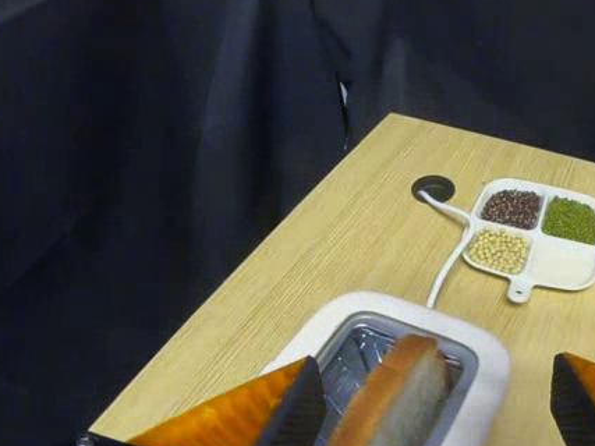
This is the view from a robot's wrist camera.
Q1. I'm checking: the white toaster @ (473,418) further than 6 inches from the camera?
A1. yes

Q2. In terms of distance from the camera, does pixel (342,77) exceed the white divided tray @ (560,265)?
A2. yes

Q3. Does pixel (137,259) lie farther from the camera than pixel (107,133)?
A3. yes

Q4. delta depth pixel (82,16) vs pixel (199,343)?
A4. about 5 inches

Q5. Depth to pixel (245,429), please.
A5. about 4 inches

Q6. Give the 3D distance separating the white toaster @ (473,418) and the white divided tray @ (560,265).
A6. about 11 inches

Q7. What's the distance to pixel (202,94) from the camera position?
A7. about 30 inches

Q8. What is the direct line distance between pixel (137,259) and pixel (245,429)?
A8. about 31 inches

